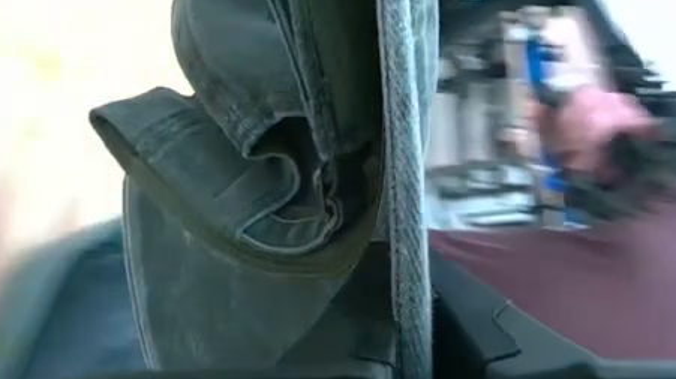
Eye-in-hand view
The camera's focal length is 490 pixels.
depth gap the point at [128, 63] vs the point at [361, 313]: 0.402 m
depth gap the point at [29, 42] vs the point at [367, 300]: 0.310 m
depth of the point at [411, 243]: 0.075 m
